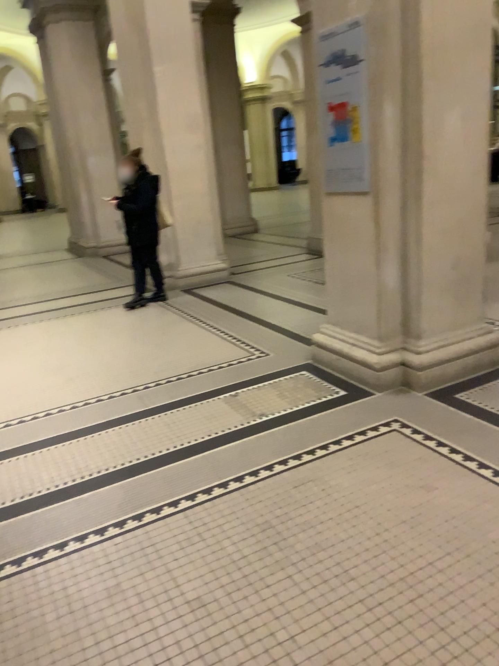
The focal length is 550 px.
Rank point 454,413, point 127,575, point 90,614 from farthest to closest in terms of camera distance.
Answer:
point 454,413
point 127,575
point 90,614

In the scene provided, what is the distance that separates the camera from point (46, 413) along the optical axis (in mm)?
3453

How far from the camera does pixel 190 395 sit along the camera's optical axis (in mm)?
3543

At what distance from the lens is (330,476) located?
251cm

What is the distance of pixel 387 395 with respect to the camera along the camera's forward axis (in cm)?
326

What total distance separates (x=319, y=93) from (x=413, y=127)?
0.66 meters

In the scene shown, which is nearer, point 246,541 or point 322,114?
point 246,541

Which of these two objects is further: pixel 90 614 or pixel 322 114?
pixel 322 114

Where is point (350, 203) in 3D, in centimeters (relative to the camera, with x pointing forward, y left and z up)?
(334, -62, 75)

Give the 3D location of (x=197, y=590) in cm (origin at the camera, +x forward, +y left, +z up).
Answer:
(189, 17, -91)

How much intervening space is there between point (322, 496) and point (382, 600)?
2.02ft

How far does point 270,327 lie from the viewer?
4.74 m

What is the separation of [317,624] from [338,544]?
0.38m

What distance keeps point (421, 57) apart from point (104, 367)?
2965 millimetres

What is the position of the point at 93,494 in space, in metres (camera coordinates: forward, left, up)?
(2.52, 0.71, -0.77)

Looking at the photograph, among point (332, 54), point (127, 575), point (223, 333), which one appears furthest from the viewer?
point (223, 333)

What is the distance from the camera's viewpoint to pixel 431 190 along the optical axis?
3.10m

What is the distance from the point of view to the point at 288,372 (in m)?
3.77

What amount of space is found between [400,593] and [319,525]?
1.45 ft

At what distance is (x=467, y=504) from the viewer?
2195 mm

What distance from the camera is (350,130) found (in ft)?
10.6

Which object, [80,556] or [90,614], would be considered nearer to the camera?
[90,614]

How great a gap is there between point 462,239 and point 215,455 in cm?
188
